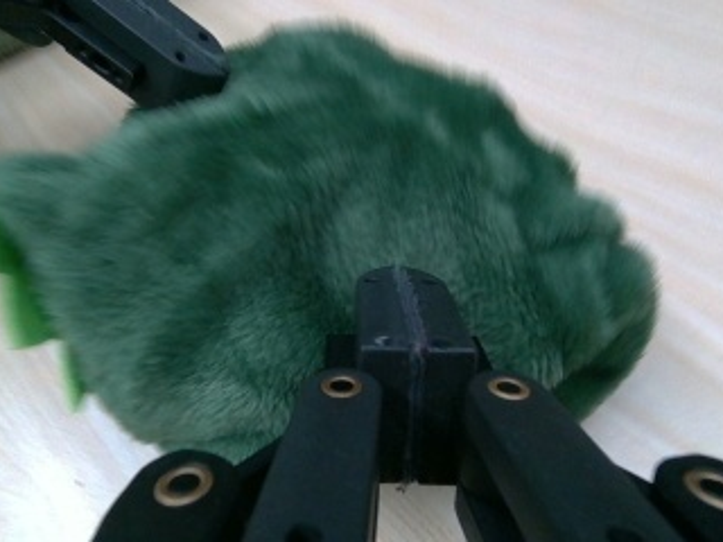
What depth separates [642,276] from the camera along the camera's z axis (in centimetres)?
11.6

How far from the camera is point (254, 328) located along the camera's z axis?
109 mm

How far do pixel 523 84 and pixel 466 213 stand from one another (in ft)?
0.467

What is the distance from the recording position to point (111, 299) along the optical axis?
110 millimetres

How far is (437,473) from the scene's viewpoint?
7.9 centimetres

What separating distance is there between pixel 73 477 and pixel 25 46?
256 millimetres

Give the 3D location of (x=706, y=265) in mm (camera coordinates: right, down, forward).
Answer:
(118, -2, 170)

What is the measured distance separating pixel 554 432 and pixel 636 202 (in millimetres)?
156

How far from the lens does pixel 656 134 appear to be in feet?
0.673

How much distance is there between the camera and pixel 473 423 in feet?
0.222

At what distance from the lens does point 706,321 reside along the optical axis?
0.159m

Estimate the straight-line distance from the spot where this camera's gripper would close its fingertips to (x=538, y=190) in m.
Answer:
0.047

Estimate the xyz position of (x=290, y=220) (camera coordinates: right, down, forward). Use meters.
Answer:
(-0.016, -0.012, 0.113)

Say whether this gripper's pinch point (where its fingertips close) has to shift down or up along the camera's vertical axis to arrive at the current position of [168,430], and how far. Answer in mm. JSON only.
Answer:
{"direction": "down", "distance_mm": 24}

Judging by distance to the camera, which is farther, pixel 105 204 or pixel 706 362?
pixel 706 362

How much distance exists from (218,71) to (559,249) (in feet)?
0.345

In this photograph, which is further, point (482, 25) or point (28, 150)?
point (482, 25)

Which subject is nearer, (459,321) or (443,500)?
(459,321)

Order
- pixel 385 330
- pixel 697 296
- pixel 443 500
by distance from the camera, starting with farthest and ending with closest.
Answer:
pixel 697 296 > pixel 443 500 > pixel 385 330

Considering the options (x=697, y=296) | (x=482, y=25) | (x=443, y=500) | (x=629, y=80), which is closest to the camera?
(x=443, y=500)

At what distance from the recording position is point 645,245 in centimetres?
17.7

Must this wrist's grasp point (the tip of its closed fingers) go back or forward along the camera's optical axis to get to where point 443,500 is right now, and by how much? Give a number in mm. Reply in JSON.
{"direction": "forward", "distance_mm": 21}

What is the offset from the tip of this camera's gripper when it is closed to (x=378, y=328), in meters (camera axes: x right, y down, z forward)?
(-0.003, 0.003, -0.033)

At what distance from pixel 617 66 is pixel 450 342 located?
0.215 metres

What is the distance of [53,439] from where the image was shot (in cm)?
15.3

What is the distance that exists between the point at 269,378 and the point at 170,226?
0.148 ft

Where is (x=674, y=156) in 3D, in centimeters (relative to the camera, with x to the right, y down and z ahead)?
(12.4, -4.5, 19.8)
